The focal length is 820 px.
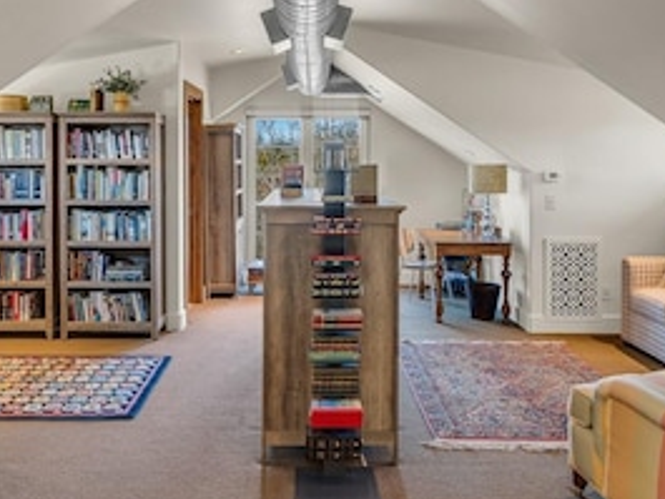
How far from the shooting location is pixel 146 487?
3.58m

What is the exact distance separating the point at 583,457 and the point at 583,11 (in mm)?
1804

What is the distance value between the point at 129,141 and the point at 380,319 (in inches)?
132

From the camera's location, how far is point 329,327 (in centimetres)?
379

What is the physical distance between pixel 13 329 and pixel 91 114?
6.11 ft

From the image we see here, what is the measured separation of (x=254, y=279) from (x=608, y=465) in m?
6.27

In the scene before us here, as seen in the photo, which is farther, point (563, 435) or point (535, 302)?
point (535, 302)

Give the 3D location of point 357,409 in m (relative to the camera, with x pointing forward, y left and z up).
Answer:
(3.69, -0.10, -0.70)

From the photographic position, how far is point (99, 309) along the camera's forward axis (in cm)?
662

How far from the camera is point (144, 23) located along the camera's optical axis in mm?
5981

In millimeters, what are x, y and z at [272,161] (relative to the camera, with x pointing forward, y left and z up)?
(10001, 758, 1101)

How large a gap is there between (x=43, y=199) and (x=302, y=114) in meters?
4.11

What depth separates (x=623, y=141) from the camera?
6.53m

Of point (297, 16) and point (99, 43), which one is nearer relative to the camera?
point (297, 16)

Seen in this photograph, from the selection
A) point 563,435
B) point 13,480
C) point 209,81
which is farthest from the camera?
point 209,81

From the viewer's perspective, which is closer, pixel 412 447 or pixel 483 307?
pixel 412 447

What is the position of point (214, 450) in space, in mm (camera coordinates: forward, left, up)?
(4047, 583, -971)

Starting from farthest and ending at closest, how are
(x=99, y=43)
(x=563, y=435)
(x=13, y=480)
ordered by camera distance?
(x=99, y=43) > (x=563, y=435) > (x=13, y=480)

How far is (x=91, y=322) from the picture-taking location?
6603mm

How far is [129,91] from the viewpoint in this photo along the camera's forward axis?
657 cm

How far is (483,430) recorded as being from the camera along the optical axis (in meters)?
4.37

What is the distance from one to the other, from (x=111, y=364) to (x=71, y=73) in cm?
260

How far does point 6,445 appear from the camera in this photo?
13.4ft
